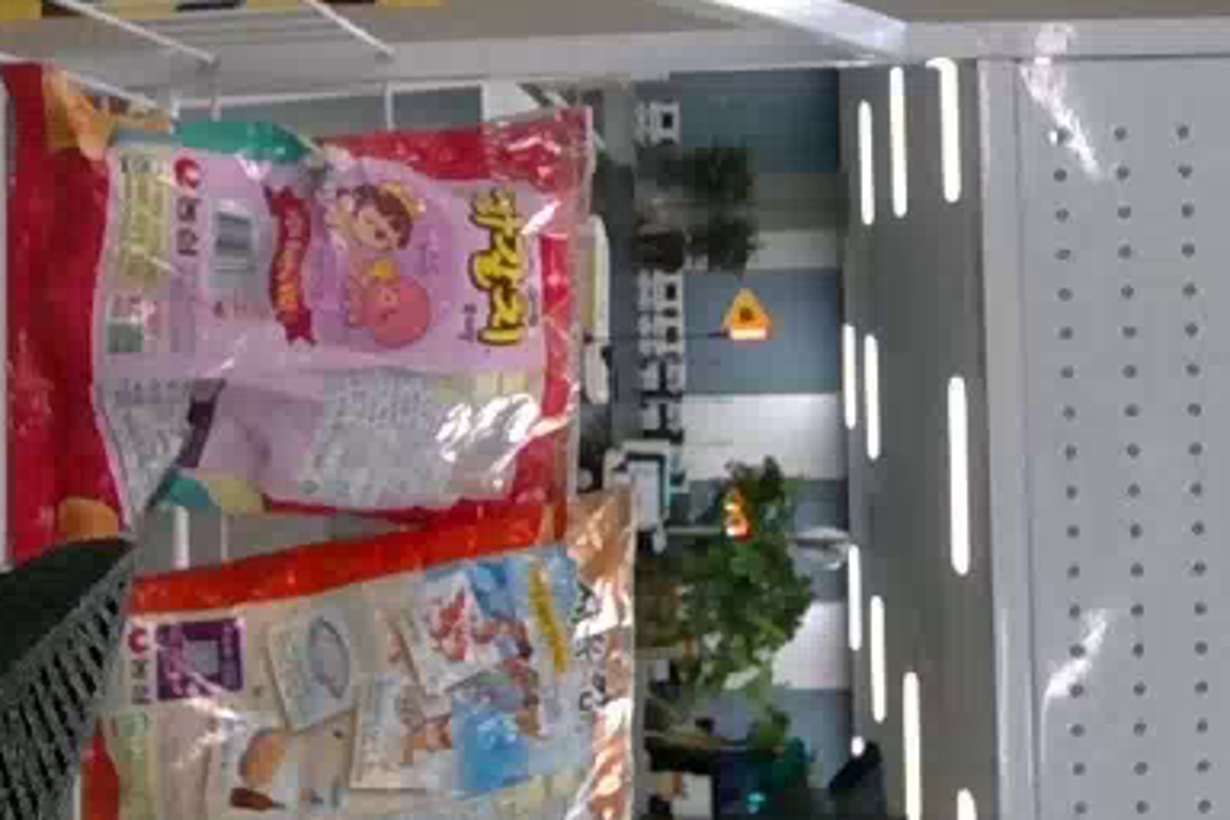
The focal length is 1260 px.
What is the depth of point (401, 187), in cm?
46.8
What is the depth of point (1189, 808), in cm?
50.4
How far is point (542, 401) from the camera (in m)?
0.51
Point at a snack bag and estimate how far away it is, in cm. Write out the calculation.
Location: (293, 779)
Edge pixels: (87, 806), (628, 701)
Size in pixels = √((628 − 87)² + (806 − 701)²) = 551 px
Physical size ≈ 20.0 cm
Distance from the camera = focal length × physical size ÷ size in pixels = 1260 × 20.0 ÷ 551 = 45.7 cm
